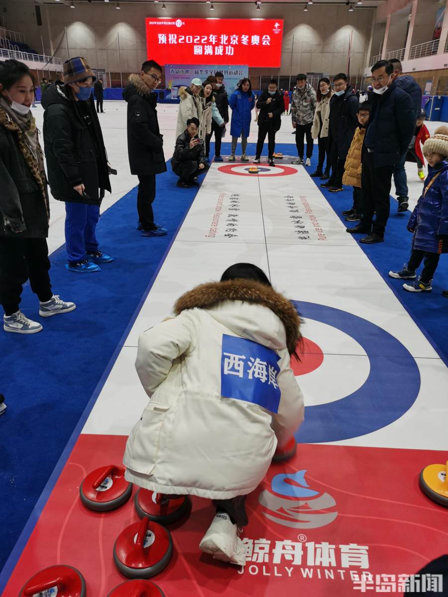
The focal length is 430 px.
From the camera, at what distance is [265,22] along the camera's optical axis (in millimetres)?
28453

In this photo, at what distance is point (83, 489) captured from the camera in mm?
1621

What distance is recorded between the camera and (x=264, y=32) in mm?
28766

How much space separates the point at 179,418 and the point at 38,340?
5.63 feet

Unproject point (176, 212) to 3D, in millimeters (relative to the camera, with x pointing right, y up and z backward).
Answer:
(-605, 1099, -5457)

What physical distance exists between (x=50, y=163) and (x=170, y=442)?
8.54 feet

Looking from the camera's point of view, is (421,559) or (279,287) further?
(279,287)

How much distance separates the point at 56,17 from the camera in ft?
99.3

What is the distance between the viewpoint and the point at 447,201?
2.90m

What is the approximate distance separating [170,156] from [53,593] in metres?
8.93

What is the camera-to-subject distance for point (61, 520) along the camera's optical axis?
155cm

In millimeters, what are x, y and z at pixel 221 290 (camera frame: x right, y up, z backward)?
(-7, 25, -1378)

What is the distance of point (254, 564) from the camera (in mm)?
1424

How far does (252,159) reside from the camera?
30.5 ft

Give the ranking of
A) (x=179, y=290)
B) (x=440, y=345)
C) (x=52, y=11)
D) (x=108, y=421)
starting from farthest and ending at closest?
(x=52, y=11) > (x=179, y=290) > (x=440, y=345) > (x=108, y=421)

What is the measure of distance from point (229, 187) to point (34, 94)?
4.62 metres

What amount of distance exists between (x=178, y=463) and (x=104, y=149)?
2.89 metres

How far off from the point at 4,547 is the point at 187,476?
74 cm

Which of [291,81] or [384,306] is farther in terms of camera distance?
[291,81]

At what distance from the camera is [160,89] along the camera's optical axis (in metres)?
28.1

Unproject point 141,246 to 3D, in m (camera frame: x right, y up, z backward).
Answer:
(-0.82, 0.52, -4.27)

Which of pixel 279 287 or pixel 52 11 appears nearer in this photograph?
pixel 279 287

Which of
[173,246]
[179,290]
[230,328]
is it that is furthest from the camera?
[173,246]
